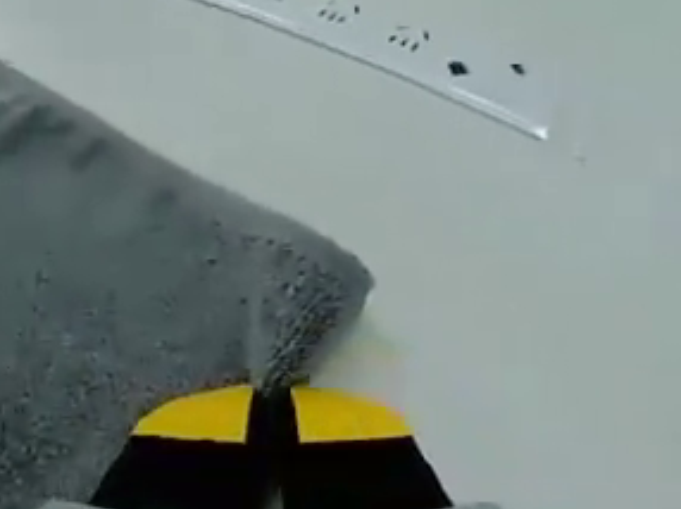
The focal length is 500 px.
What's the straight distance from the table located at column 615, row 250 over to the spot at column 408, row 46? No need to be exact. 0.14 meters.
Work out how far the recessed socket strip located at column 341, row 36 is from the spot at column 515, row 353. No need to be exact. 0.17 meters.
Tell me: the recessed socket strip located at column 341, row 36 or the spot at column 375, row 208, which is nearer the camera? The spot at column 375, row 208.
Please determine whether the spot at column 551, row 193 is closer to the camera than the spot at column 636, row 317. No.
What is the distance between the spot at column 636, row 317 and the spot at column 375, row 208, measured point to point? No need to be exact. 0.11 meters.
